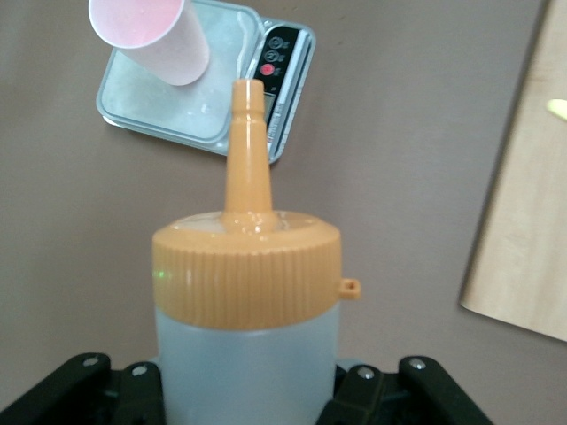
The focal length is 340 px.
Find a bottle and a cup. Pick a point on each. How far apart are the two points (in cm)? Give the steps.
Bottle: at (245, 293), depth ≈ 6.9 cm
Cup: at (151, 31), depth ≈ 25.4 cm
Gap in the image plane ≈ 17.8 cm
Depth gap = 25.4 − 6.9 = 18.5 cm
Total distance = √(gap in the image plane² + depth gap²) = √(17.8² + 18.5²) = 25.7 cm
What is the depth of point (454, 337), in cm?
31.6
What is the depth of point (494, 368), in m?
0.309
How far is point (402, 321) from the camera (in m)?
0.323
